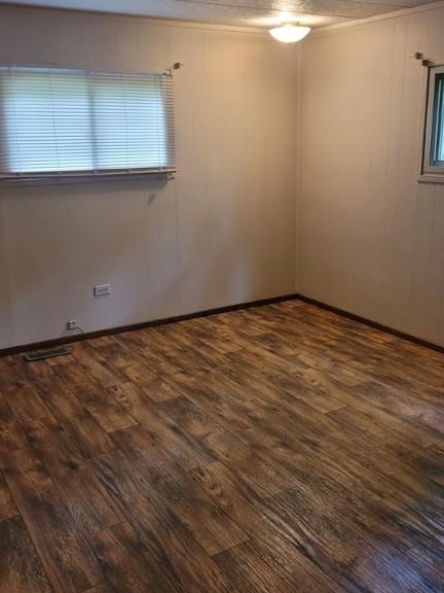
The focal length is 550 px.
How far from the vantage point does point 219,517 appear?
2.32 m

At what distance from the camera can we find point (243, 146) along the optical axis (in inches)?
185

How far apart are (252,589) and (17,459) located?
1385 mm

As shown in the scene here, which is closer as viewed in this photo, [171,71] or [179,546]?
[179,546]

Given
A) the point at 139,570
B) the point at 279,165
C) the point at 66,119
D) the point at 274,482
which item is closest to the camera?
the point at 139,570

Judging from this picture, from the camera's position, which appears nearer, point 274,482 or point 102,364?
point 274,482

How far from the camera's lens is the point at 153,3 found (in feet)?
11.5

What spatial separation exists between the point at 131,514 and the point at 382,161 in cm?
314

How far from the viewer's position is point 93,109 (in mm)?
3951

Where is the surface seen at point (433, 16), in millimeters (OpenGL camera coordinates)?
(1404, 1856, -3613)

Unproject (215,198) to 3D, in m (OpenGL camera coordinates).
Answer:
(-0.06, 0.84, -4.68)

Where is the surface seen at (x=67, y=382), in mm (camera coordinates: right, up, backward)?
(-1011, -559, -3610)

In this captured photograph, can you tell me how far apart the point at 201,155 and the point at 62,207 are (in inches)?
48.9

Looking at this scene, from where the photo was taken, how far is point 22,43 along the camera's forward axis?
3.63 m

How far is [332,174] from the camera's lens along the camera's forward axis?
470cm

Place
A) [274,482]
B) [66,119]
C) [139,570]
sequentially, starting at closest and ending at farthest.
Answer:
[139,570], [274,482], [66,119]

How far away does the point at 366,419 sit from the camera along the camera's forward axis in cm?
310

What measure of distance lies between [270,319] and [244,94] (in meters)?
1.94

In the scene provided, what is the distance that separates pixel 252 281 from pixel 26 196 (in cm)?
215

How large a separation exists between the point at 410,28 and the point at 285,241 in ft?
6.78

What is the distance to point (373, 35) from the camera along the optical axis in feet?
13.4

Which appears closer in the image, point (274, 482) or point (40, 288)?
point (274, 482)

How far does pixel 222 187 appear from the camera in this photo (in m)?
4.70
